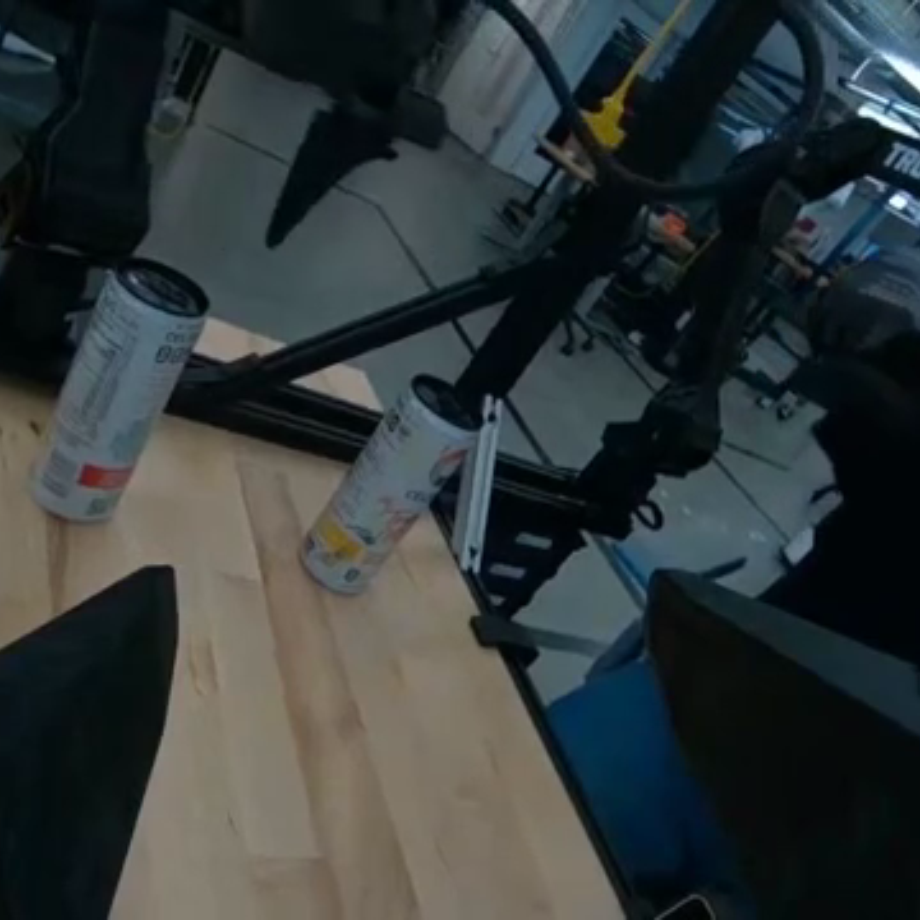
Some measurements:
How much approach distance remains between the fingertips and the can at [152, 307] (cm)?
33.4 cm
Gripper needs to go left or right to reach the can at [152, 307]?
left
